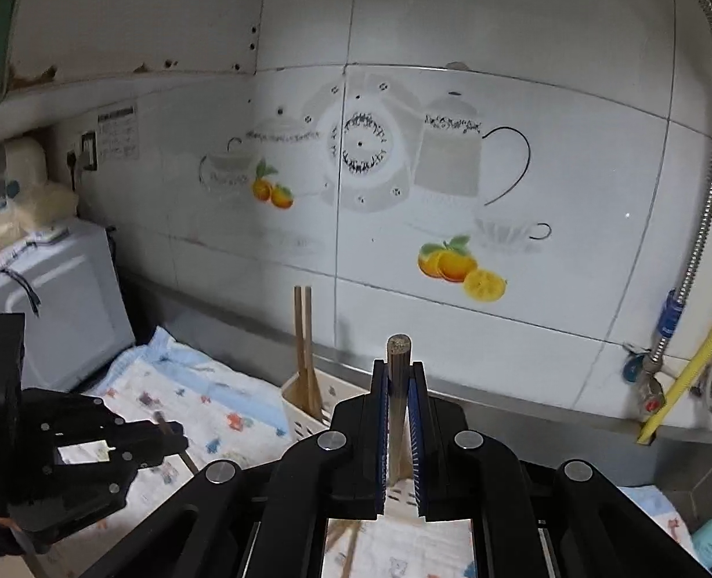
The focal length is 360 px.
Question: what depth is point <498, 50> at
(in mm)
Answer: The depth is 257 mm.

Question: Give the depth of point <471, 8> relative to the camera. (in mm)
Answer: Roughly 247 mm.

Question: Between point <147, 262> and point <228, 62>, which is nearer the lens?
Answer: Point <228, 62> is closest.

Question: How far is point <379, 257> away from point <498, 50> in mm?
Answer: The distance is about 258 mm.

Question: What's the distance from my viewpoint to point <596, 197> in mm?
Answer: 276 mm from the camera.

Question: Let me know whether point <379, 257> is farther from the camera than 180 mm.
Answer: yes

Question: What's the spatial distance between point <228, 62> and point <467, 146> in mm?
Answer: About 278 mm.

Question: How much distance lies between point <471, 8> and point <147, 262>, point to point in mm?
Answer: It comes to 678 mm.

